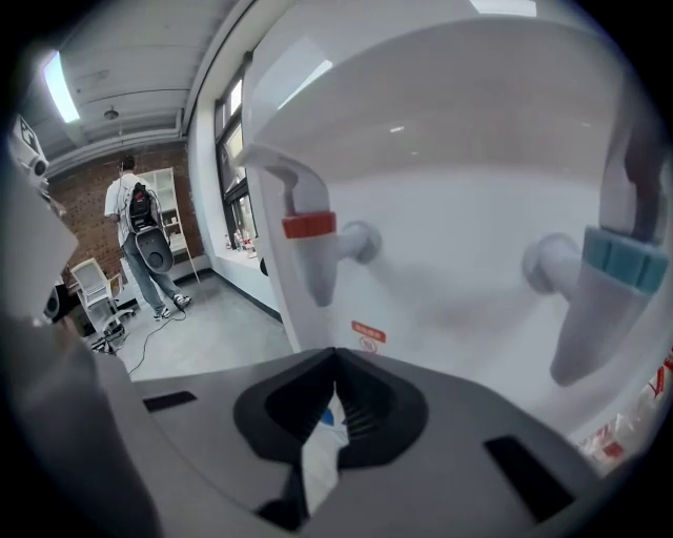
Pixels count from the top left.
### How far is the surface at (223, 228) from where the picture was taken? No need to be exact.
About 1.8 m from the camera.

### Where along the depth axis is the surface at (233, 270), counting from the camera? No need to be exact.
It's about 1.4 m away.

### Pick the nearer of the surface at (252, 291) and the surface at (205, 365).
Should be the surface at (205, 365).

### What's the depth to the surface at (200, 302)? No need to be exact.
1.4 m from the camera.

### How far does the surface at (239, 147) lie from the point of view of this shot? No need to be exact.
Its depth is about 1.3 m.

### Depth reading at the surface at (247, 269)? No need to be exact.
Looks like 1.1 m.

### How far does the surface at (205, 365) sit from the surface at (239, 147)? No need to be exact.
Close to 2.1 m.

